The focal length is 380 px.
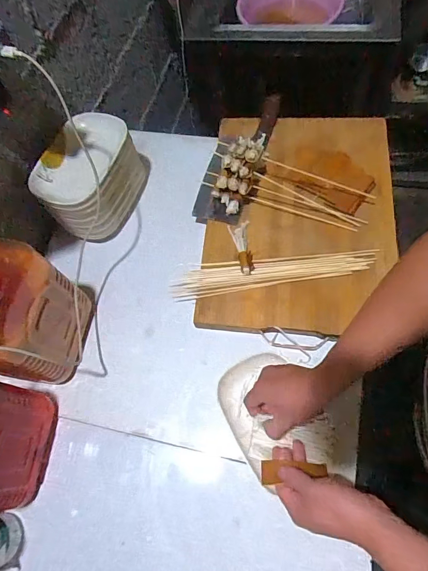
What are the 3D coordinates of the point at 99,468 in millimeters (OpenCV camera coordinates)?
(-170, 272, 562)

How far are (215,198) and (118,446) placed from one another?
0.441 metres

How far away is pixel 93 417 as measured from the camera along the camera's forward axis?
1.942 ft

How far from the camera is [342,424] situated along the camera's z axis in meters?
0.550

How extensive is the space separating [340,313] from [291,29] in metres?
0.858

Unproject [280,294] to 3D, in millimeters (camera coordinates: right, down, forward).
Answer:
(108, 15, 612)

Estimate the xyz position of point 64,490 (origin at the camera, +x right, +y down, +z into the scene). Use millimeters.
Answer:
(-219, 299, 553)

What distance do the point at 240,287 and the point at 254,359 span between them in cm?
11.8

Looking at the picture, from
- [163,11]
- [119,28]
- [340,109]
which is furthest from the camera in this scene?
[340,109]

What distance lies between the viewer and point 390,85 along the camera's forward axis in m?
1.289

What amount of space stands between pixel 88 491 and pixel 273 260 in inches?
17.72

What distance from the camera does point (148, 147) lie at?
808 mm

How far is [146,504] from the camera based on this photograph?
1.776 ft

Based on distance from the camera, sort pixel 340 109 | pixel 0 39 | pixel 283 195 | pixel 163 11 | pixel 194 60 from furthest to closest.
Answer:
pixel 340 109, pixel 194 60, pixel 163 11, pixel 283 195, pixel 0 39

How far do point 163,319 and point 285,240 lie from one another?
0.827 feet

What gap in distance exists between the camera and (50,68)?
2.276ft

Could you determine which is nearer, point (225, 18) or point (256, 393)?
point (256, 393)

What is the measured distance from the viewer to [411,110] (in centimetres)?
135.8

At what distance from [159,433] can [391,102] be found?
1356 millimetres

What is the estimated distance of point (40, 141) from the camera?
0.652m

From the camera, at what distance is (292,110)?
141.3 cm

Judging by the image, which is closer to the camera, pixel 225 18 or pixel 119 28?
pixel 119 28

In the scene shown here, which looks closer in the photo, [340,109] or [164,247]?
[164,247]
